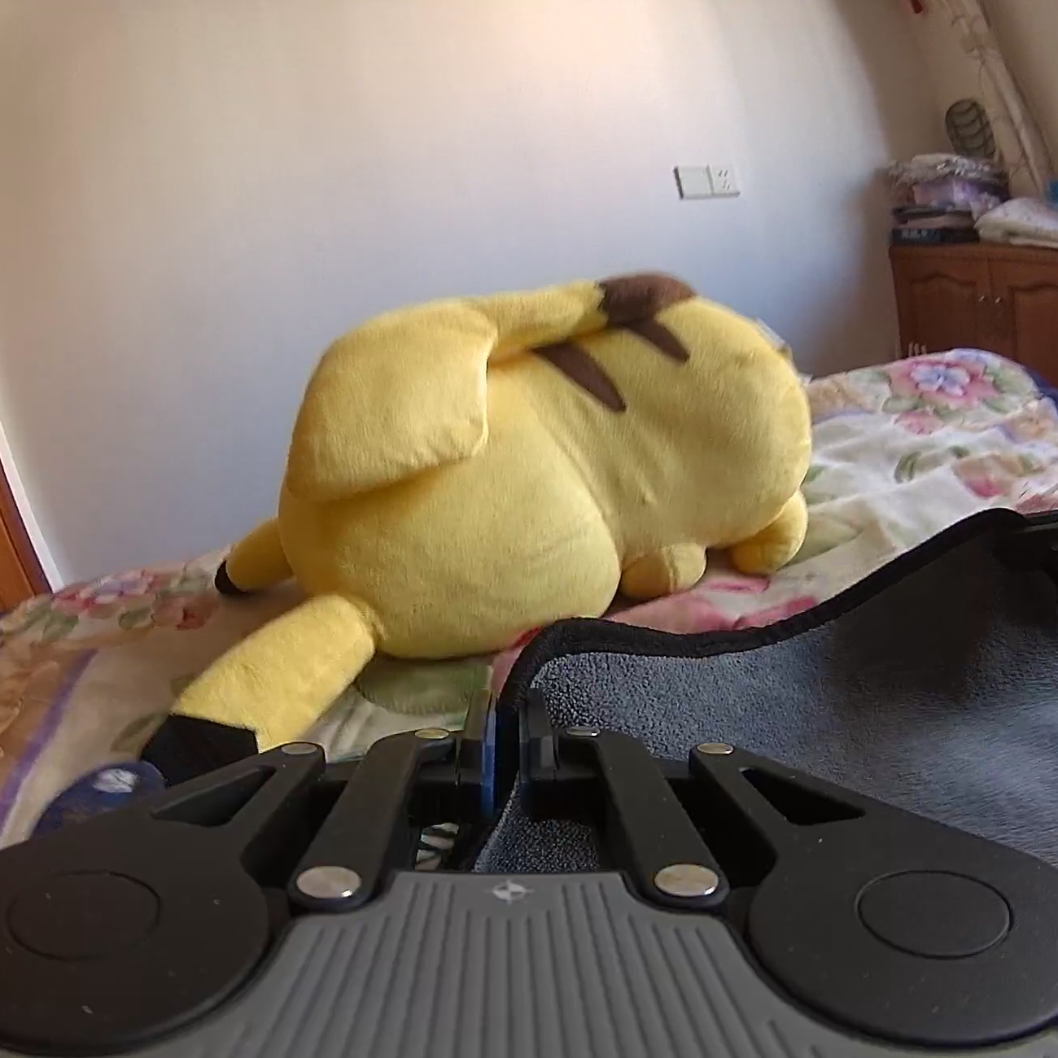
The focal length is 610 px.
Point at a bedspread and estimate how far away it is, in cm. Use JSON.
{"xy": [920, 442], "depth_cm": 52.5}
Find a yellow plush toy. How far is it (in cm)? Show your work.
Pixel: (499, 465)
Edge pixels: (405, 309), (520, 636)
Size in the image = √((520 − 405)² + (636 − 309)²) = 347 px
Actual size ≈ 20.8 cm
Distance from the camera = focal length × actual size ÷ size in the image = 610 × 20.8 ÷ 347 = 36.6 cm
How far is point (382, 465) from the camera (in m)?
0.297
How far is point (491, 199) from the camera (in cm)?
114.0
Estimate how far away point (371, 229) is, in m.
1.124
